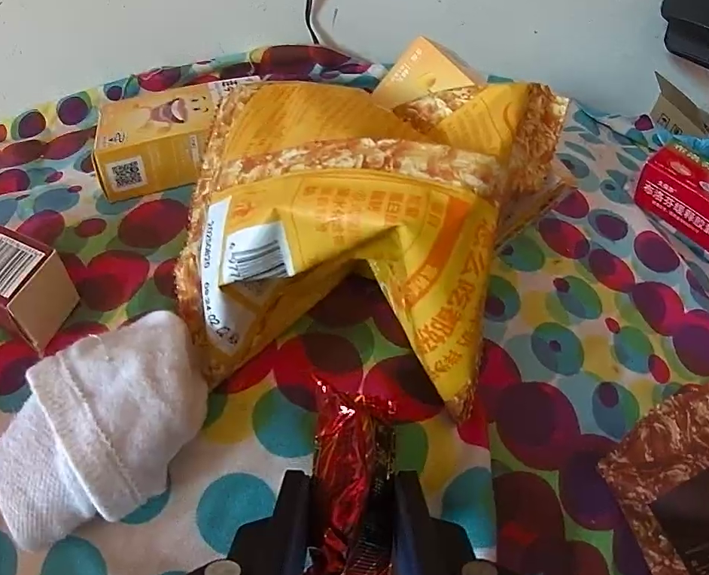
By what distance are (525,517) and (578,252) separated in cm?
13.7

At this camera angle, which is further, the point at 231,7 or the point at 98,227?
the point at 231,7

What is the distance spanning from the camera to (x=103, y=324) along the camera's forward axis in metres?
0.153

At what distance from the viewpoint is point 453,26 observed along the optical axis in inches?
10.98

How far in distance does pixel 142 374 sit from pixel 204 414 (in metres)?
0.024

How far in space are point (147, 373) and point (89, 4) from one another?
0.782 feet

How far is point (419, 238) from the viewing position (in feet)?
0.330

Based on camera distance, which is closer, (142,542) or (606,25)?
(142,542)

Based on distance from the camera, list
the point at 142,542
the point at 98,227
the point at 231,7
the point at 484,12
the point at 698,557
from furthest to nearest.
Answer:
the point at 484,12 > the point at 231,7 > the point at 98,227 > the point at 142,542 > the point at 698,557

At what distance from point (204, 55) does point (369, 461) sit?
0.260 m

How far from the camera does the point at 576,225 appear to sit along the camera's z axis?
22.3 centimetres

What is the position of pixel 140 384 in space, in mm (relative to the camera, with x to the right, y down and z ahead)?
(-55, 23, 108)

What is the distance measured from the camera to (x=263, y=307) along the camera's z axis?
13.5cm

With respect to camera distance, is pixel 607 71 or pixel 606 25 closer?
pixel 606 25

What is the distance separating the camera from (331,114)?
0.431 feet

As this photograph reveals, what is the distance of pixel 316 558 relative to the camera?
0.096 metres

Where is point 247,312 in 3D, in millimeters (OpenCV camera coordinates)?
(-30, 7, 129)

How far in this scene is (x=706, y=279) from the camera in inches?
8.58

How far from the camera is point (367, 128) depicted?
0.409 feet

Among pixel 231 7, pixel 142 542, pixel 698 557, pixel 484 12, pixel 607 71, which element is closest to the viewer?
pixel 698 557

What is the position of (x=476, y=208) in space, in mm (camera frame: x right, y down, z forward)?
(28, -19, 104)

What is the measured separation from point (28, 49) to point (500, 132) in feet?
0.907
